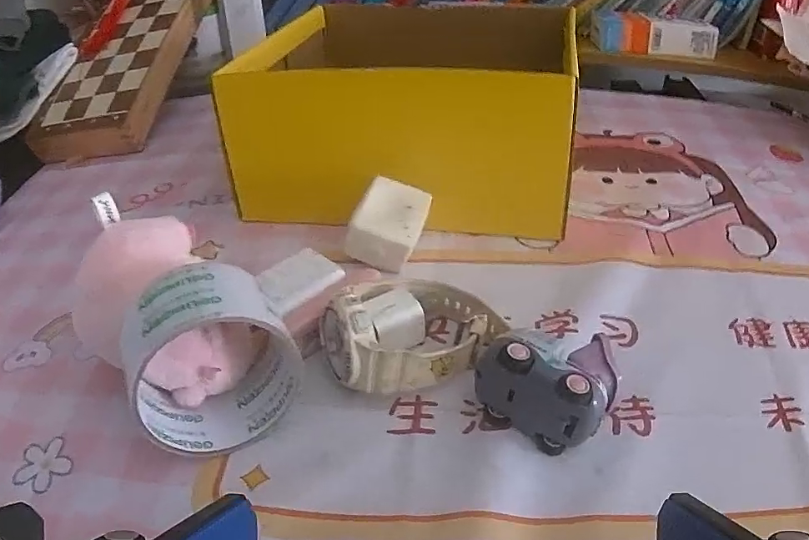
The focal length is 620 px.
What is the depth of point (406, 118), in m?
0.37
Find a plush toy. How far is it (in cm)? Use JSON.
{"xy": [203, 362], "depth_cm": 28.4}
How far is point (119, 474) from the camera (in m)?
0.28
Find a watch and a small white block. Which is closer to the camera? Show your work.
Watch: pixel (370, 332), depth: about 29.3 cm
Small white block: pixel (389, 219), depth: about 37.7 cm
Compare the depths: 29.3 < 37.7
Closer: watch
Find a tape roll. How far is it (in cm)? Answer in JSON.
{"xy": [203, 295], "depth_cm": 25.1}
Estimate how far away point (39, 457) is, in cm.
28.4
